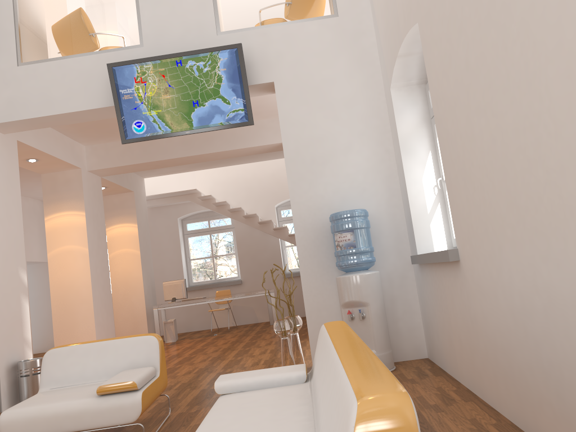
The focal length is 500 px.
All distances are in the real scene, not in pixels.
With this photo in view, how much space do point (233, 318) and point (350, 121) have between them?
23.8ft

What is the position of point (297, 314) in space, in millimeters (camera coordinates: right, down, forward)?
(209, 2215, 11259)

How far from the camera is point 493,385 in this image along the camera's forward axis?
301 cm

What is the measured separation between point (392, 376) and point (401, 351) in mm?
3657

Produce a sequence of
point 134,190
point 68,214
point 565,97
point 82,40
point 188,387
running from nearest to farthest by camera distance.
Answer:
point 565,97
point 188,387
point 82,40
point 68,214
point 134,190

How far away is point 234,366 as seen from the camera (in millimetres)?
5866

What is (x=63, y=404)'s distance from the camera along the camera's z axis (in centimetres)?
324

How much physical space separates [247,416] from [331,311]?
9.00 ft

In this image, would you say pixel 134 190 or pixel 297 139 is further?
pixel 134 190

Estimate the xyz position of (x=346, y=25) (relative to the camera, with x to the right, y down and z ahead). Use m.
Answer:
(0.62, -2.01, 5.26)

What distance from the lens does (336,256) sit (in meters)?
4.70

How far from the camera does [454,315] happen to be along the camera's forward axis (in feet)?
12.0

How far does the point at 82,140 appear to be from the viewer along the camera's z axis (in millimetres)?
7555

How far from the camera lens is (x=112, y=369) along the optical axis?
382cm

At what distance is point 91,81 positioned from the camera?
534 cm

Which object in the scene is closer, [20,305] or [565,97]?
[565,97]

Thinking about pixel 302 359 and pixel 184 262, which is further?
pixel 184 262

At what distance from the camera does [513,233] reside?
2394mm

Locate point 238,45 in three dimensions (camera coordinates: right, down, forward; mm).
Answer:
(-494, -1709, 5010)

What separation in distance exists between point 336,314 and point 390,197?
4.25ft

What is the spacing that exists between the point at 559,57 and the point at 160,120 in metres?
4.09

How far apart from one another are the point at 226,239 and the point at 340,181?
891 cm

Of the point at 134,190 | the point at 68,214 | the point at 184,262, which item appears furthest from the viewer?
the point at 184,262
